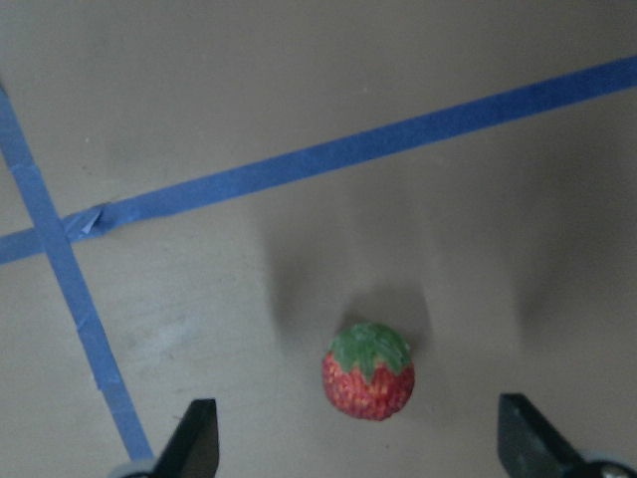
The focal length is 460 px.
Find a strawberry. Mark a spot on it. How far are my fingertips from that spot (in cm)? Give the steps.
Where the fingertips would meet: at (355, 407), depth ≈ 16.0 cm
Strawberry: at (368, 367), depth ≈ 15.0 cm
Ahead = object depth - fingertip depth = 15.0 - 16.0 = -1.0 cm
Right of the fingertips ≈ 0.4 cm
Down from the fingertips ≈ -1.7 cm
Straight-line distance = √(ahead² + right² + down²) = √((-1.0)² + 0.4² + (-1.7)²) = 2.0 cm
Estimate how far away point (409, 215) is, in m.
0.163
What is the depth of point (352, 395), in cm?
15.2
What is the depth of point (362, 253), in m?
0.167
